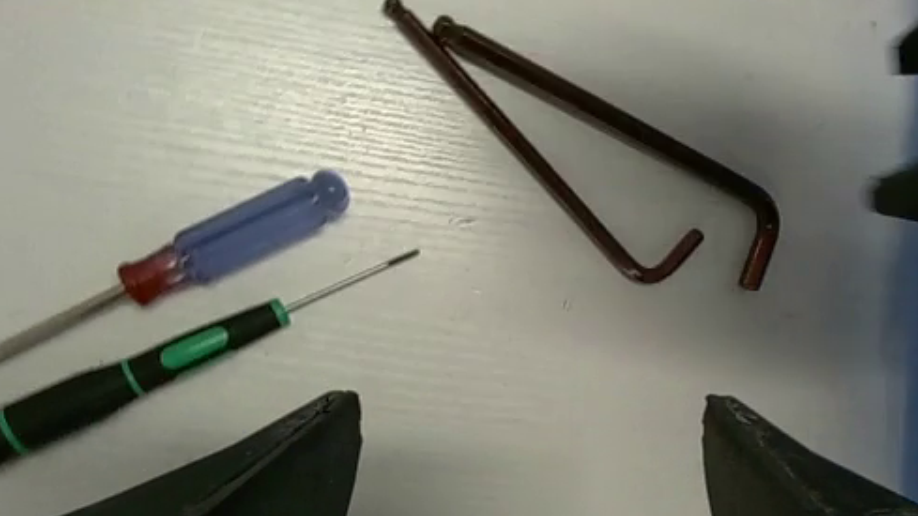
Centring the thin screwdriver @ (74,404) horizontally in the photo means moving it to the right.
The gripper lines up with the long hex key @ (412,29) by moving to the left.
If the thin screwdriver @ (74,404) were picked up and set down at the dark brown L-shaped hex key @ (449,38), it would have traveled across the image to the right.
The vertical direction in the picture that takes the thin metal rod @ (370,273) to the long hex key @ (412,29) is up.
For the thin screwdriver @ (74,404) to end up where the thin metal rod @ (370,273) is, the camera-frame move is 8.1cm to the right, 4.3cm up and 3.8cm forward.
